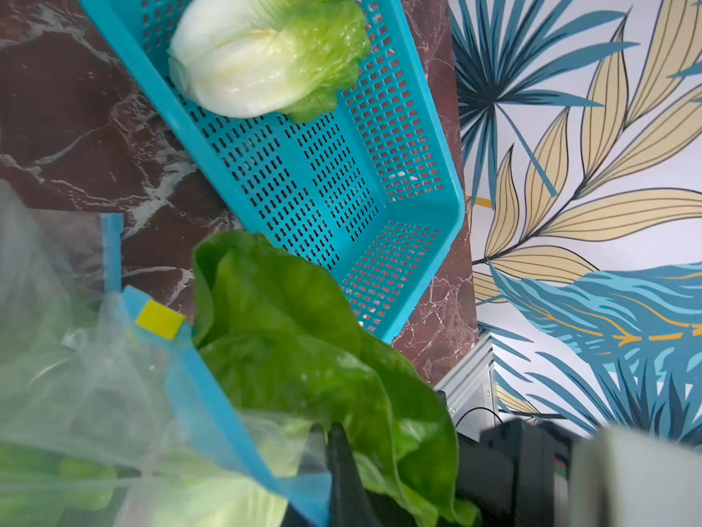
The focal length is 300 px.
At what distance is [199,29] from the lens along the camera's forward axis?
0.21 meters

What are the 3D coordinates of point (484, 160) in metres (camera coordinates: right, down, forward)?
(0.267, -0.197, 0.639)

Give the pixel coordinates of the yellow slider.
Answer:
(160, 320)

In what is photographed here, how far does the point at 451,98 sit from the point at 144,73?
55.0 cm

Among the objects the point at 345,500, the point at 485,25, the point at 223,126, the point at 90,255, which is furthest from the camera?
the point at 485,25

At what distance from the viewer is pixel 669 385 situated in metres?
0.54

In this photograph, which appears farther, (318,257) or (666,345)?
(666,345)

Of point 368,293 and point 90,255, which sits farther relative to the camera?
point 368,293

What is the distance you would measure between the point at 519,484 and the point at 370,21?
375mm

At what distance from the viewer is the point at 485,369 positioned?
73.2cm

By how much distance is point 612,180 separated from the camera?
51.3cm

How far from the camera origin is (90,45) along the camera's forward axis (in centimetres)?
22.1

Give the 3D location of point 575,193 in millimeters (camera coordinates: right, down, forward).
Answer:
(381, -112, 550)

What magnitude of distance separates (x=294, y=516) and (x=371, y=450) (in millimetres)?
50

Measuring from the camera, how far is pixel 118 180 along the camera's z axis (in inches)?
9.35

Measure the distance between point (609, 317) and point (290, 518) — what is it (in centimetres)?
69.0

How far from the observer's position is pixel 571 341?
0.62 metres

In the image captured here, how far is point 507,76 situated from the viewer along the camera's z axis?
57.1 centimetres
